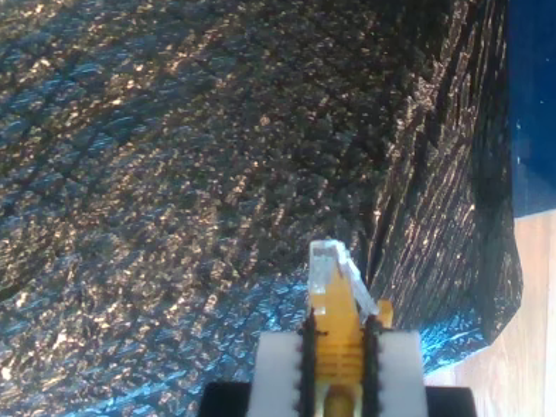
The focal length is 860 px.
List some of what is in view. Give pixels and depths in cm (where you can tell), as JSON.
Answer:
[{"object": "yellow cable", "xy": [337, 399]}, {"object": "black bubble wrap", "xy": [140, 115], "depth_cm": 30.2}]

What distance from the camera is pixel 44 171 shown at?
11.56 inches

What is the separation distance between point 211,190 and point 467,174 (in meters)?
0.115

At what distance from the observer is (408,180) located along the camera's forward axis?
354mm

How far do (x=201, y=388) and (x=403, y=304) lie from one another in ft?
0.302

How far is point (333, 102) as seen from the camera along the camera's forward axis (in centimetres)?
33.1

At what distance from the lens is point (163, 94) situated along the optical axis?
30.3cm

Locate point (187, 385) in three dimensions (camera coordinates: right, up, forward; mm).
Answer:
(-34, -67, 337)

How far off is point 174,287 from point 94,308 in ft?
0.096

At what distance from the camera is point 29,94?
0.934 feet

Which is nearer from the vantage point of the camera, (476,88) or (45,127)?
(45,127)

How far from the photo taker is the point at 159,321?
1.066 ft

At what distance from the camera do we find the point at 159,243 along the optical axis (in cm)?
31.7

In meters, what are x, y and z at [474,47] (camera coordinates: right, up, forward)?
(0.081, 0.067, 0.348)

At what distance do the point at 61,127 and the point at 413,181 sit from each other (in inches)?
5.64

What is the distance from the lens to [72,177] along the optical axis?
29.8 centimetres

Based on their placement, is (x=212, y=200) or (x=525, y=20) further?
(x=525, y=20)
